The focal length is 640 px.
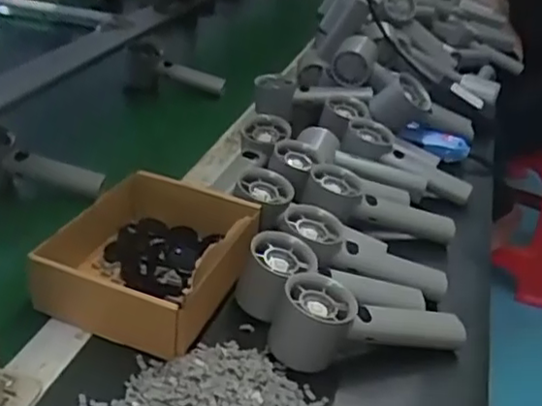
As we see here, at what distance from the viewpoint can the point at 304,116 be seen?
34.21 inches

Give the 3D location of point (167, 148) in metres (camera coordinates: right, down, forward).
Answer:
(-0.163, -0.085, 1.001)

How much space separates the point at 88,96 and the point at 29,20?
434 mm

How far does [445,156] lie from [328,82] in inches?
7.46

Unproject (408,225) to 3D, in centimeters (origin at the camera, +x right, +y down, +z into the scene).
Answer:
(14.2, 2.3, 66.9)

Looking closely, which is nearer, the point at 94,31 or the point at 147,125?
the point at 147,125

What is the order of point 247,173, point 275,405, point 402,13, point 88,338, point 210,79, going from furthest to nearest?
point 402,13
point 210,79
point 247,173
point 88,338
point 275,405

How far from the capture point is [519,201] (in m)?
2.041

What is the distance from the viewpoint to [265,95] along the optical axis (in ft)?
2.862

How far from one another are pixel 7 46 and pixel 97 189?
2.955 feet

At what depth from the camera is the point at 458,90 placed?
0.943 metres

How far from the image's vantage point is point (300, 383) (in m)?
0.480

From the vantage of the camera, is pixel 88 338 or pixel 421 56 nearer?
pixel 88 338

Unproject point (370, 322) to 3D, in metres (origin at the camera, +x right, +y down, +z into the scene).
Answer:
(0.078, 0.093, 0.505)

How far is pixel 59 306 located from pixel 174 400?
0.428ft

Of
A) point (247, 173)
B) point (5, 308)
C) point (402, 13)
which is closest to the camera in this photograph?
point (247, 173)

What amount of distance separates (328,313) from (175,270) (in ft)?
0.483

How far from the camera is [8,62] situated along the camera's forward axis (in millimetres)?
1454

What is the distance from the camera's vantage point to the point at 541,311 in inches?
74.89

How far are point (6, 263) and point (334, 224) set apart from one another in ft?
1.292

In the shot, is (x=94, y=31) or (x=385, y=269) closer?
(x=385, y=269)

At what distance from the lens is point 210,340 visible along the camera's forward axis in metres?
0.512

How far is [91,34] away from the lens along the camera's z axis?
1273mm
